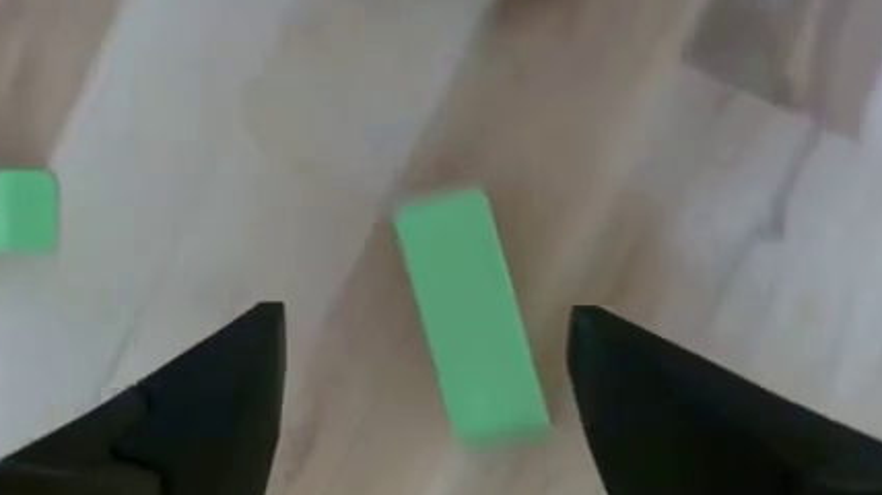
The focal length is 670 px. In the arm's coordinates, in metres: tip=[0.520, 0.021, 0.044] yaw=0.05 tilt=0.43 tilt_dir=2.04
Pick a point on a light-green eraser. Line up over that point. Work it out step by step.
Light-green eraser: pixel (472, 324)
Where the gripper would land: (444, 306)
Error right in the image ≈ 0.006 m
Error up in the image ≈ -0.003 m
Image right, in the arm's axes = (cos(yaw), sin(yaw)) = (cos(0.05), sin(0.05)) = (0.999, 0.050)
Image up, in the arm's axes = (-sin(yaw), cos(yaw)) = (-0.050, 0.999)
Move = error right * image right + error up * image up = 0.006 * (0.999, 0.050) + (-0.003) * (-0.050, 0.999) = (0.006, -0.003) m
Target = tip + move = (0.520, 0.021) + (0.006, -0.003) = (0.526, 0.018) m
Distance to move = sqrt(0.006^2 + (-0.003)^2) = 0.007 m
Lined up before the move (within 0.02 m)? 0.007 < 0.02, so yes
